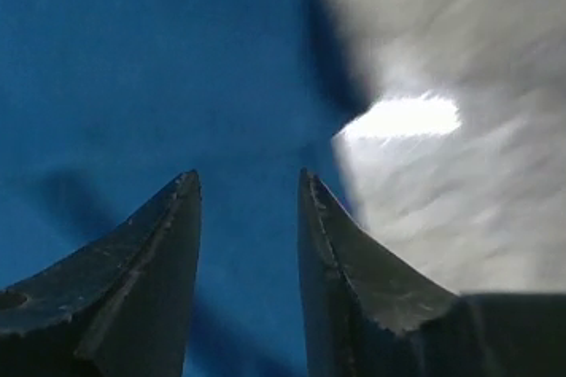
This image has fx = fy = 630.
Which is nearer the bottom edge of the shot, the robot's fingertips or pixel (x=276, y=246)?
Pixel (x=276, y=246).
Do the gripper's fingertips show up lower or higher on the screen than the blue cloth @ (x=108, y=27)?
Lower.
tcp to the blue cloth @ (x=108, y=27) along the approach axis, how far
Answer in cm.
8.2 centimeters.
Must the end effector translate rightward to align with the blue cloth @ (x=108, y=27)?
No.
